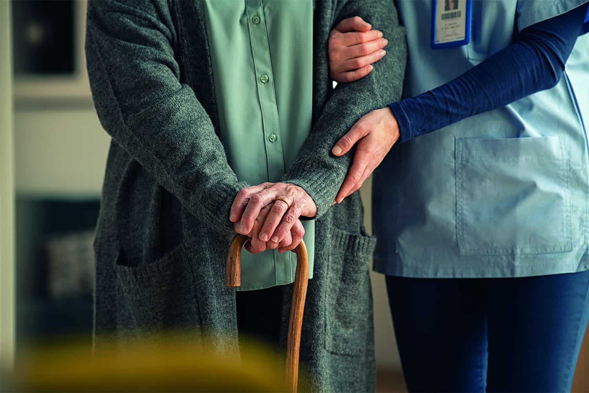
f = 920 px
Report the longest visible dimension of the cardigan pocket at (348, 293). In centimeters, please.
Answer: roughly 21 cm
